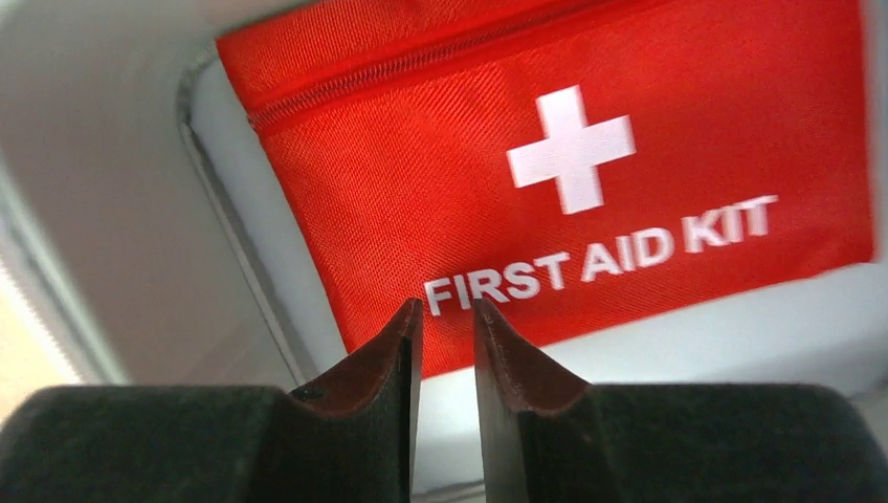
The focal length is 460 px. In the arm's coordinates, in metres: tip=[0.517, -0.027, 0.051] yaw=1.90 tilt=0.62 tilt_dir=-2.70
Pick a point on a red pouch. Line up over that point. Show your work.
Red pouch: at (583, 159)
Where the gripper would land: (451, 288)
Error right in the picture ≈ 0.043 m
Error up in the picture ≈ 0.046 m
Picture right, in the arm's axes = (cos(yaw), sin(yaw)) = (cos(1.90), sin(1.90)) = (-0.323, 0.946)
Picture up, in the arm's axes = (-sin(yaw), cos(yaw)) = (-0.946, -0.323)
Move = error right × picture right + error up × picture up = 0.043 × (-0.323, 0.946) + 0.046 × (-0.946, -0.323) = (-0.057, 0.026) m
Target = tip + move = (0.517, -0.027) + (-0.057, 0.026) = (0.460, -0.001) m
Length of the move = √((-0.057)² + 0.026²) = 0.063 m
Lined up before moving (within 0.02 m)? 0.063 ≥ 0.02, so no
